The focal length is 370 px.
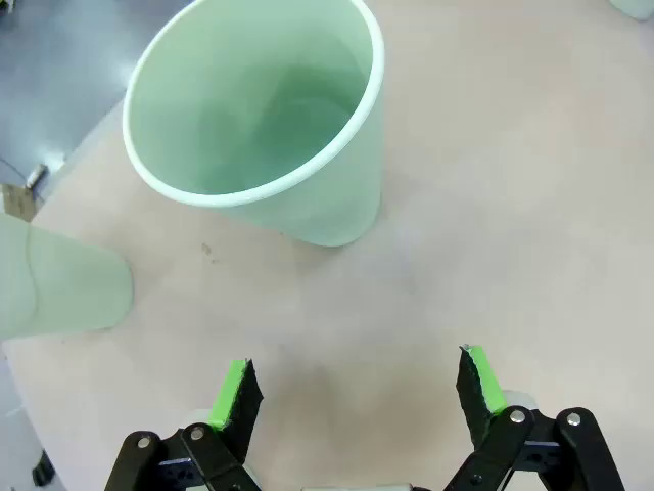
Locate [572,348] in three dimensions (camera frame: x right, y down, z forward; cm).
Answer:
(17.2, 6.7, 21.5)

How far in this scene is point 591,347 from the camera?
0.695 feet

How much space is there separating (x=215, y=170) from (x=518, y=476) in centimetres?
28.0

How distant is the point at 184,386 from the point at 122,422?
0.276 feet

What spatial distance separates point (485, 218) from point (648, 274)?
147mm

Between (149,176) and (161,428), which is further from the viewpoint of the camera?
(161,428)

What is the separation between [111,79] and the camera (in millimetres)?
1537

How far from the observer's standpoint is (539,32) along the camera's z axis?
0.249 meters

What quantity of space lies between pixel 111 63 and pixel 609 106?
2116mm

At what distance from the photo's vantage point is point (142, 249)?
0.937 feet

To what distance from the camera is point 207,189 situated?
156 millimetres

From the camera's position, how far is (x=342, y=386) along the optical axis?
0.242 m

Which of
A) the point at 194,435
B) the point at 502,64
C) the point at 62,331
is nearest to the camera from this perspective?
the point at 194,435

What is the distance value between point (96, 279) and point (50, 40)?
2829mm

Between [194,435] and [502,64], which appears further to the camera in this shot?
[502,64]

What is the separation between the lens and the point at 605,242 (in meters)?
0.219

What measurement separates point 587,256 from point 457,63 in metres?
0.178

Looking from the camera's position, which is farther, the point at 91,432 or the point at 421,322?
the point at 91,432

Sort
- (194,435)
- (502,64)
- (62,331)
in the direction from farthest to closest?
1. (502,64)
2. (62,331)
3. (194,435)

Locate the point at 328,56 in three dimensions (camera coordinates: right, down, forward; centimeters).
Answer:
(0.0, -8.6, 14.7)

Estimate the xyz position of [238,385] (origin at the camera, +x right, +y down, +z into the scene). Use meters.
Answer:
(-0.030, 0.044, 0.117)

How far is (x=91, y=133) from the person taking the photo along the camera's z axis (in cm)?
150.5

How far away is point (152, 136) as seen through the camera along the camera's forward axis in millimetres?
122
